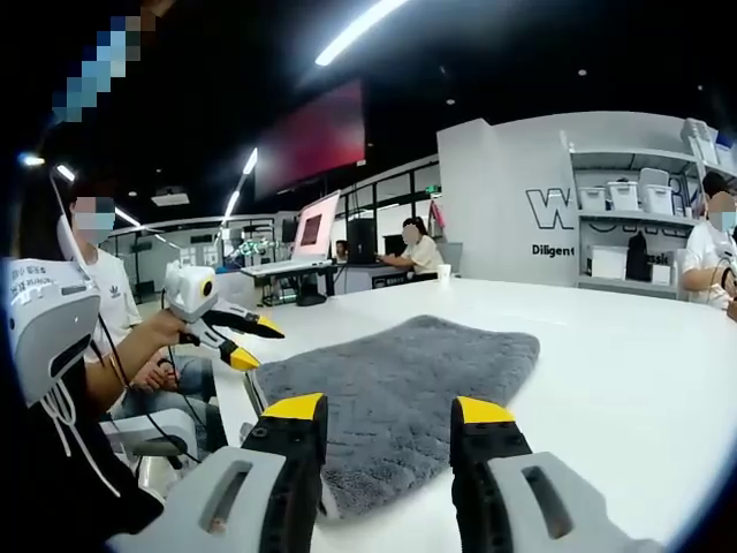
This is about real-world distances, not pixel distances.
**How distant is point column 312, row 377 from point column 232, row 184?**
My estimate is 525 centimeters.

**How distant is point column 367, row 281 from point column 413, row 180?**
My estimate is 246 centimeters.

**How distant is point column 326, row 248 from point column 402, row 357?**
My estimate is 56 centimeters.

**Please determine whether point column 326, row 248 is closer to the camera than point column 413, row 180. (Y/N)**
Y

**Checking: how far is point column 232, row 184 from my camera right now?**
I'd say 396 centimeters.

